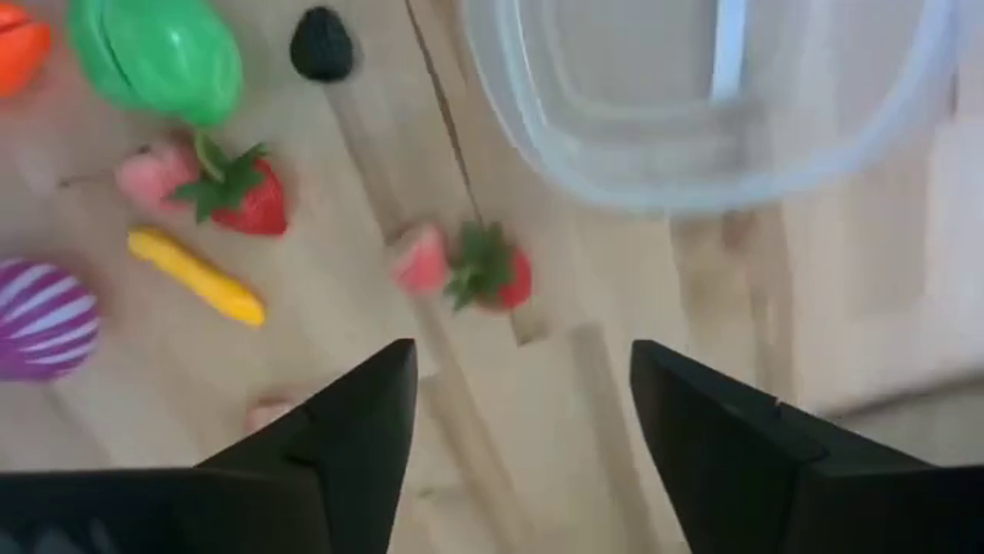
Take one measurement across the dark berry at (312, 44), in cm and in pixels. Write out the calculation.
Real size ≈ 2.3 cm
Endpoints: (289, 44), (352, 44)
Apparent size = 352 - 289 = 63 px
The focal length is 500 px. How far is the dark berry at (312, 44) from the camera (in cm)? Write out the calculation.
Depth = focal length × real size / apparent size = 500 × 2.3 / 63 = 18.3 cm
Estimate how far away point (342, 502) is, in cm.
6.3
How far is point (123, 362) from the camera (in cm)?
24.5
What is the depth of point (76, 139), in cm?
20.8
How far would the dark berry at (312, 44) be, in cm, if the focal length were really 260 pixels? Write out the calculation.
Depth = focal length × real size / apparent size = 260 × 2.3 / 63 = 9.5 cm
